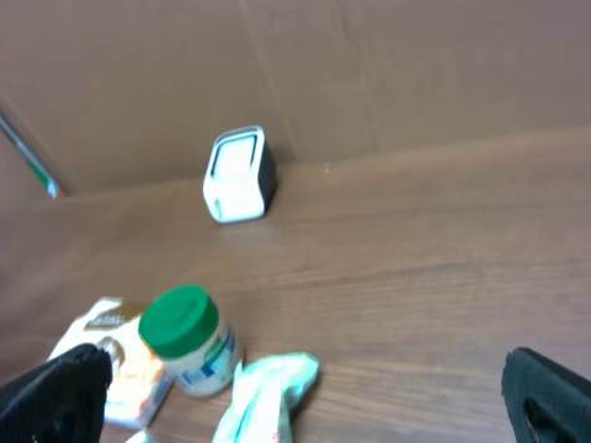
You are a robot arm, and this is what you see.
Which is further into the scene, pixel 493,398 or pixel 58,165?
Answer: pixel 58,165
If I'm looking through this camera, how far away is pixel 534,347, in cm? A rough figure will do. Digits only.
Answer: 30
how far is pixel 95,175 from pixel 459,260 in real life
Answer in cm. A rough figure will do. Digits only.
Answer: 87
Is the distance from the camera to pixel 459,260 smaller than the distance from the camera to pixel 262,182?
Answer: yes
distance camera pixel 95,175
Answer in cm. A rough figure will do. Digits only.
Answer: 96
